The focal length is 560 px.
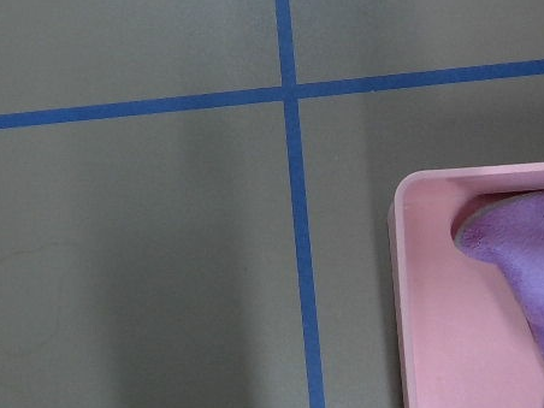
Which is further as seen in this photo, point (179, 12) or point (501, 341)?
point (179, 12)

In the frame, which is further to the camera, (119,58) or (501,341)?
(119,58)

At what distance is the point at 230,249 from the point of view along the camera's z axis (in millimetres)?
382

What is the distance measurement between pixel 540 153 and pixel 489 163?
0.04 m

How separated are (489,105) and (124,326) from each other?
0.29 m

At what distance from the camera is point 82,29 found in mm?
395

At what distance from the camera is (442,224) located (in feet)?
1.21

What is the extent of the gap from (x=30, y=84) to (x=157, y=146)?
0.10 m

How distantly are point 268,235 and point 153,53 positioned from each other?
152 millimetres

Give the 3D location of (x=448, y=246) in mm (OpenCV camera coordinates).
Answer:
(117, 28, 370)

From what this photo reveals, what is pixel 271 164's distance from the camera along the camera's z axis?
38.2cm

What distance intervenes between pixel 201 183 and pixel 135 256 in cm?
6.8

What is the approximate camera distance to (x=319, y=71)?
1.251 ft

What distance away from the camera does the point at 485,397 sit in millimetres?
365

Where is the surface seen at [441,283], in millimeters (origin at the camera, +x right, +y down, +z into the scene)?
(112, 52, 369)

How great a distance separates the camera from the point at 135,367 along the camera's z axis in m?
0.38

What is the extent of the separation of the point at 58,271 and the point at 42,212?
0.04 metres

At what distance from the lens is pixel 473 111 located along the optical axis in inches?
14.68

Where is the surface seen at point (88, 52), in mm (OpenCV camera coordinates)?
(-130, -108, 394)

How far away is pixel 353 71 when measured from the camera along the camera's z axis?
38.0 centimetres
